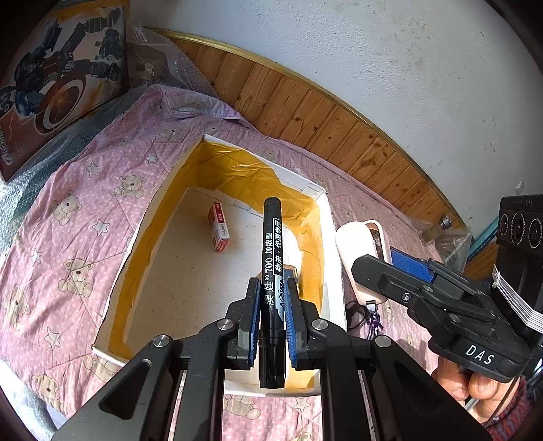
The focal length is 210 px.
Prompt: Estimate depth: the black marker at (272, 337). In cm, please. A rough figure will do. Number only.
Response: 10

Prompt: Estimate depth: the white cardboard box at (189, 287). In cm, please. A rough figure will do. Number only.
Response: 27

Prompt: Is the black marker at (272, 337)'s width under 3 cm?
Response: Yes.

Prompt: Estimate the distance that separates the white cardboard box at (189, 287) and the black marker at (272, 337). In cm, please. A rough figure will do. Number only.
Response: 20

